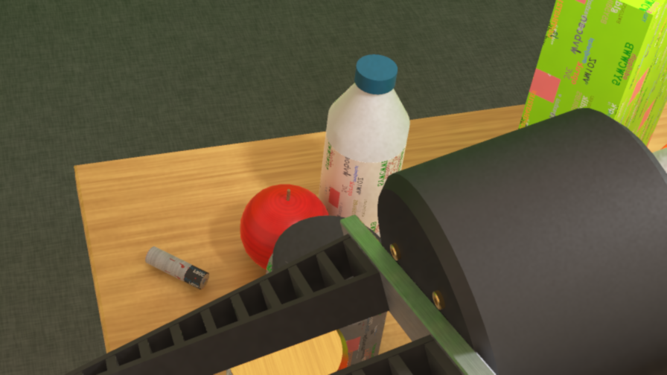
far object pixel column 515, row 136 vs the bottle located at column 363, row 141: the bottle located at column 363, row 141
estimated 3D distance, pixel column 537, row 338 to the bottle located at column 363, row 141: 0.510 m
the battery located at column 177, row 268 depth estimate: 0.785 m
viewer distance to pixel column 409, row 164: 0.909 m
